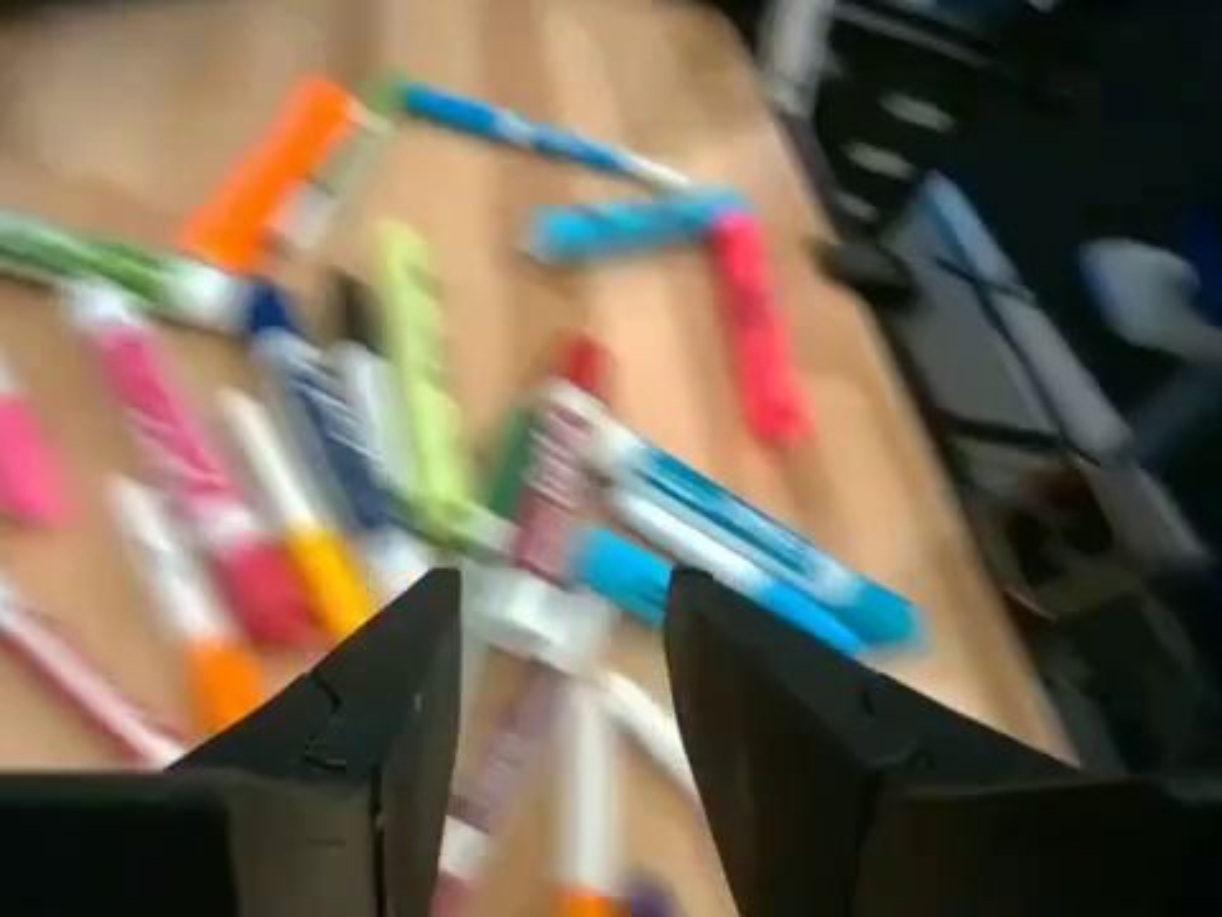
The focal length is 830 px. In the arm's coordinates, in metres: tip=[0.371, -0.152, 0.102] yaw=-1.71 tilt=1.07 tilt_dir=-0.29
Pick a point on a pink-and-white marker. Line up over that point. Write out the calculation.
Pink-and-white marker: pixel (11, 457)
Going straight down, the gripper lands at: (409, 845)
Error right in the picture ≈ -0.113 m
Error up in the picture ≈ 0.080 m
Picture right, in the arm's axes = (cos(yaw), sin(yaw)) = (cos(-1.71), sin(-1.71)) = (-0.139, -0.990)
Picture up, in the arm's axes = (-sin(yaw), cos(yaw)) = (0.990, -0.139)
Move = error right × picture right + error up × picture up = -0.113 × (-0.139, -0.990) + 0.080 × (0.990, -0.139) = (0.095, 0.101) m
Target = tip + move = (0.371, -0.152) + (0.095, 0.101) = (0.466, -0.051) m
Distance to move = √(0.095² + 0.101²) = 0.139 m
Lined up to begin with (within 0.02 m)? 0.139 ≥ 0.02, so no
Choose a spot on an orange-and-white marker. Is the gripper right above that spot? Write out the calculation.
Orange-and-white marker: pixel (225, 673)
Going straight down, the gripper lands at: (409, 845)
Error right in the picture ≈ -0.049 m
Error up in the picture ≈ 0.032 m
Picture right, in the arm's axes = (cos(yaw), sin(yaw)) = (cos(-1.71), sin(-1.71)) = (-0.139, -0.990)
Picture up, in the arm's axes = (-sin(yaw), cos(yaw)) = (0.990, -0.139)
Move = error right × picture right + error up × picture up = -0.049 × (-0.139, -0.990) + 0.032 × (0.990, -0.139) = (0.038, 0.044) m
Target = tip + move = (0.371, -0.152) + (0.038, 0.044) = (0.409, -0.108) m
Distance to move = √(0.038² + 0.044²) = 0.058 m
Lined up (within 0.02 m)? 0.058 ≥ 0.02, so no
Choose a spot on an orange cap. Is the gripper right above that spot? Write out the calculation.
Orange cap: pixel (225, 230)
Going straight down, the gripper lands at: (409, 845)
Error right in the picture ≈ -0.079 m
Error up in the picture ≈ 0.175 m
Picture right, in the arm's axes = (cos(yaw), sin(yaw)) = (cos(-1.71), sin(-1.71)) = (-0.139, -0.990)
Picture up, in the arm's axes = (-sin(yaw), cos(yaw)) = (0.990, -0.139)
Move = error right × picture right + error up × picture up = -0.079 × (-0.139, -0.990) + 0.175 × (0.990, -0.139) = (0.184, 0.054) m
Target = tip + move = (0.371, -0.152) + (0.184, 0.054) = (0.555, -0.098) m
Distance to move = √(0.184² + 0.054²) = 0.192 m
Lined up (within 0.02 m)? 0.192 ≥ 0.02, so no
